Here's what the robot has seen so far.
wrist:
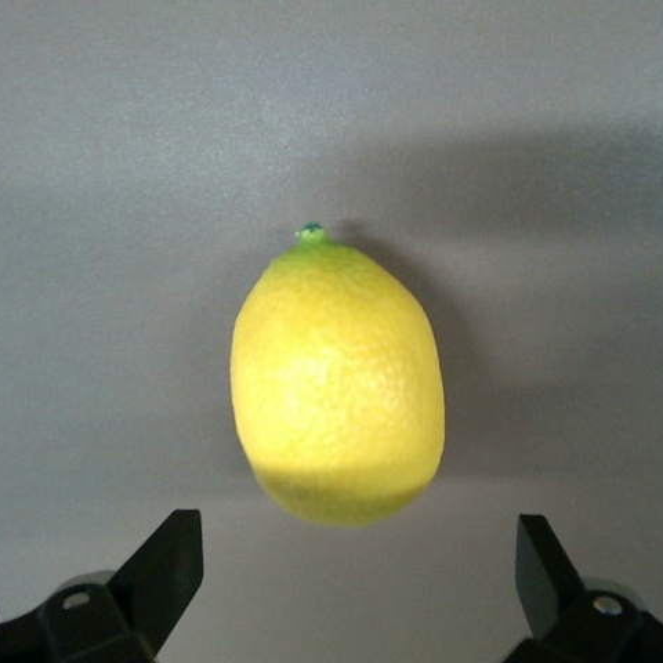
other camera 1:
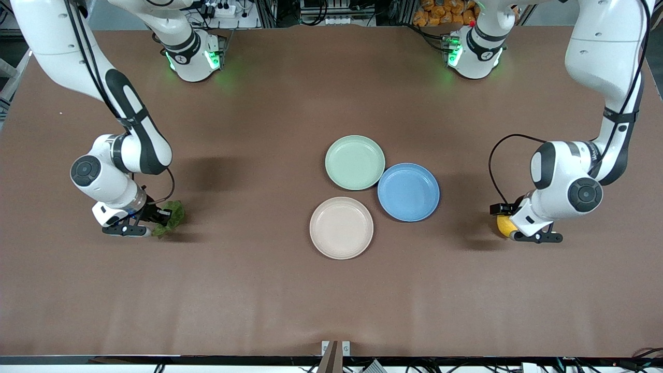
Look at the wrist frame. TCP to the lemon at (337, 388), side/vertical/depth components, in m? left by 0.003 metres / up by 0.053 metres / back by 0.031 metres
